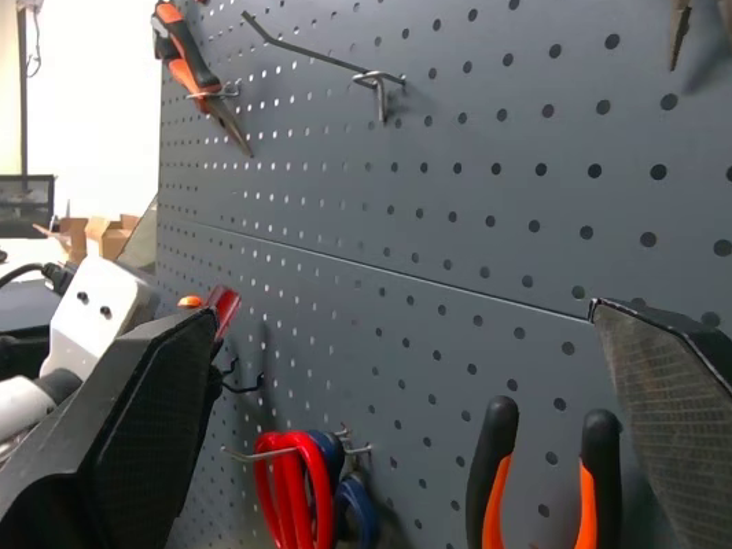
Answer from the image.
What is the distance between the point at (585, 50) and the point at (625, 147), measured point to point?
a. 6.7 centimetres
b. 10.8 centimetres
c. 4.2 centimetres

c

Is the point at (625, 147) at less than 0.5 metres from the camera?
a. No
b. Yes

b

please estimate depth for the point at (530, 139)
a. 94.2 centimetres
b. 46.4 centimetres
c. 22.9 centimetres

c

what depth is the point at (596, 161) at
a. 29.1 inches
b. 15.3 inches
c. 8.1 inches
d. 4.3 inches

c

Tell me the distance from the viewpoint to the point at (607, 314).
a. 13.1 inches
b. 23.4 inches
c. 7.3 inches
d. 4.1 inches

d

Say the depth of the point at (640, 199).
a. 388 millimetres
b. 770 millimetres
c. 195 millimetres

c

